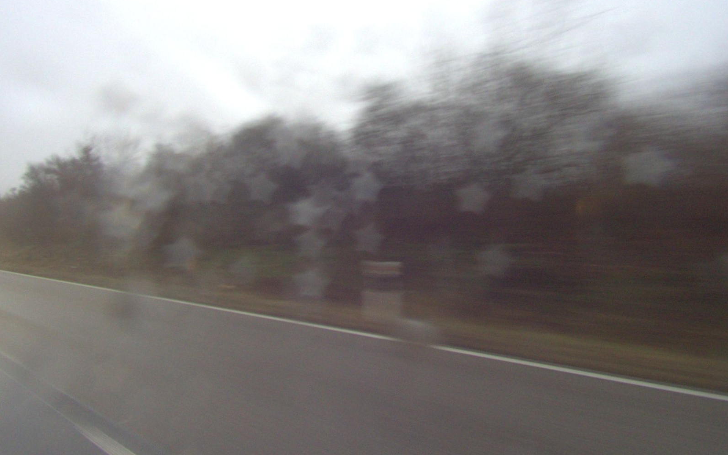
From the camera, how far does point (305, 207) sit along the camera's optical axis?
48.8 ft

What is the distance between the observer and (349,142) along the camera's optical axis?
16315mm

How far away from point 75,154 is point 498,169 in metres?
26.5

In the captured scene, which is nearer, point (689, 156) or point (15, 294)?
point (689, 156)

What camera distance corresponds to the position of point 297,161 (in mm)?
14848

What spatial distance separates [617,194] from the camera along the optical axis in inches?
380

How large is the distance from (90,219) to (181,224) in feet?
33.4

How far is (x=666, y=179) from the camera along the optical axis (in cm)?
903

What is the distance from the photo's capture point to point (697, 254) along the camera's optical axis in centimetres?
802

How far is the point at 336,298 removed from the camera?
35.7 feet

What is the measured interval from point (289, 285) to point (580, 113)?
8.03 metres

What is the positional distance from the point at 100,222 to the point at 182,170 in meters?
7.07

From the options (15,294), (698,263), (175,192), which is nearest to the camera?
(698,263)

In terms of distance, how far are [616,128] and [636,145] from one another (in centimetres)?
49

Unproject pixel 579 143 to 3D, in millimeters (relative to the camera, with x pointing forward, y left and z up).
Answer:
(9708, -4431, 1672)

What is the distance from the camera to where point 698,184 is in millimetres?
8424

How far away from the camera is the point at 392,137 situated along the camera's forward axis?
1305cm

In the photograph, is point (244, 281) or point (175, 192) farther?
point (175, 192)

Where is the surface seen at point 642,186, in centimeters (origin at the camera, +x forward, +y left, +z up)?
(909, -532, 78)

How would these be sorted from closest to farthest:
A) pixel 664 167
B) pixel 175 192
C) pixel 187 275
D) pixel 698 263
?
1. pixel 698 263
2. pixel 664 167
3. pixel 187 275
4. pixel 175 192

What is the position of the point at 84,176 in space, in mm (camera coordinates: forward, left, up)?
(28411, 18079, 3164)

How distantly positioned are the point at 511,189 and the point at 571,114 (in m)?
2.02

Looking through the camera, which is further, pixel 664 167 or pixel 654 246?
pixel 664 167
